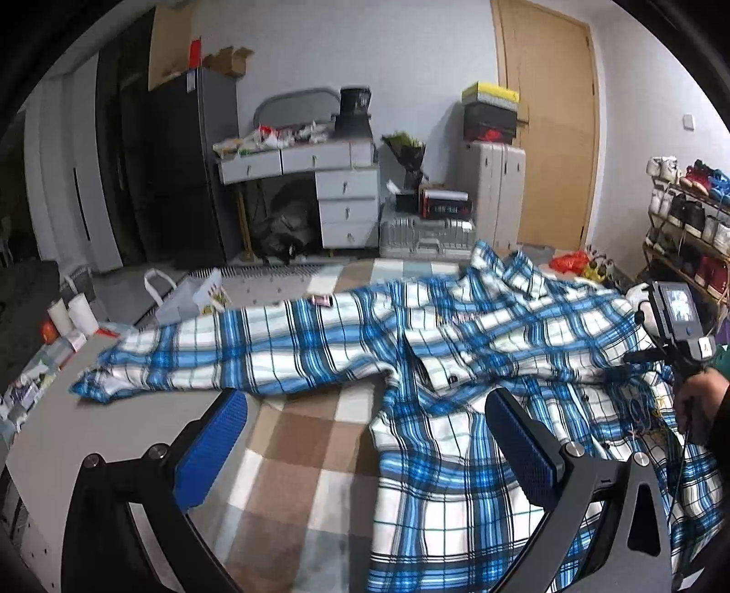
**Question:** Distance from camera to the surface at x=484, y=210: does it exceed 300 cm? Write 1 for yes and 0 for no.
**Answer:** 0

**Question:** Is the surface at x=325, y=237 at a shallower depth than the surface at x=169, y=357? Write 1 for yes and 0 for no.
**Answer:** 0

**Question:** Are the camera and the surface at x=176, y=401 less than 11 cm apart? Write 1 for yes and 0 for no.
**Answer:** 0

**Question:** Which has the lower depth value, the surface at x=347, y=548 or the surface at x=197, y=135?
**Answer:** The surface at x=347, y=548.

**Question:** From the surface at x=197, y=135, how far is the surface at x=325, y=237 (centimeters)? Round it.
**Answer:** 98 cm.

